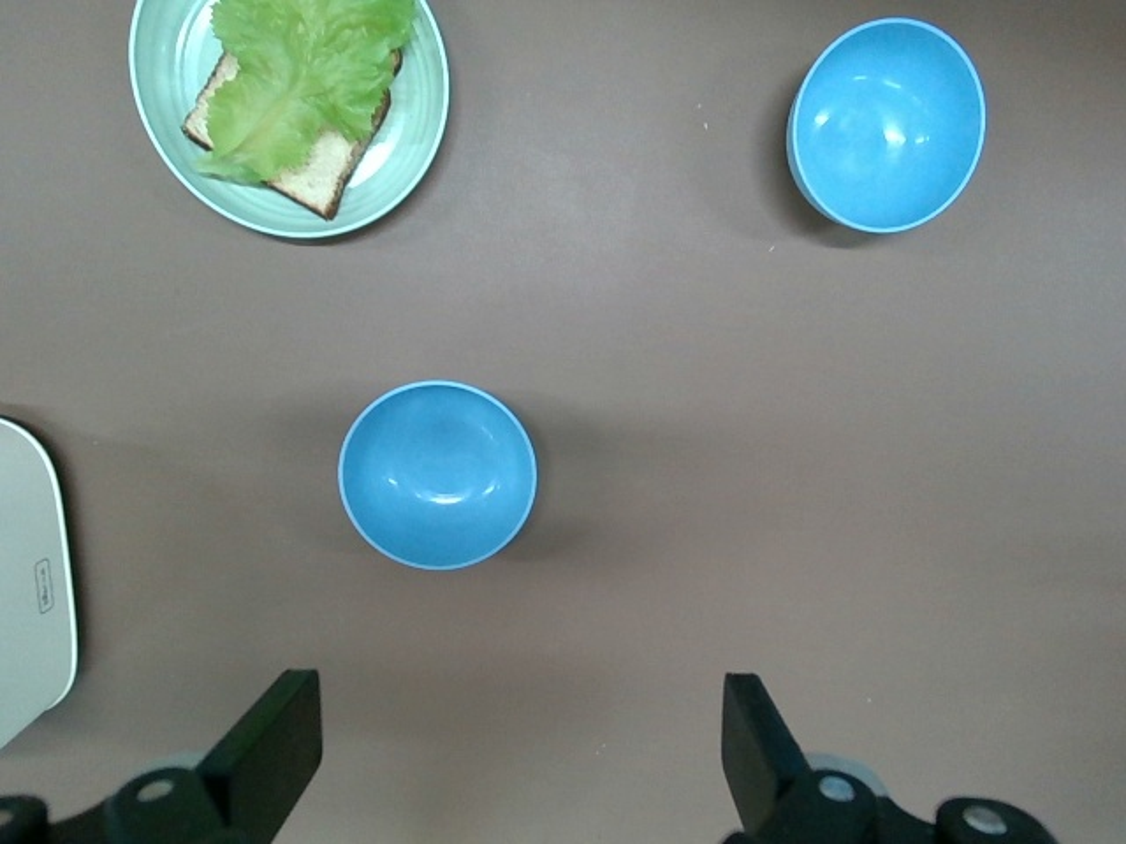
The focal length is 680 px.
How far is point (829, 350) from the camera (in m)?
0.532
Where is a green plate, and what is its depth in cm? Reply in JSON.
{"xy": [173, 48], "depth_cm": 43.9}
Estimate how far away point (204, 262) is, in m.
0.480
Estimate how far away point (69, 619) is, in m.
0.505
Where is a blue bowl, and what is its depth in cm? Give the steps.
Location: (885, 132)
Edges: (803, 83), (973, 168)
Span in the image = √((973 − 803)² + (168 − 83)²) = 190 px
Physical span ≈ 13.2 cm
Depth = focal length × physical span / span in the image = 680 × 13.2 / 190 = 47.2 cm
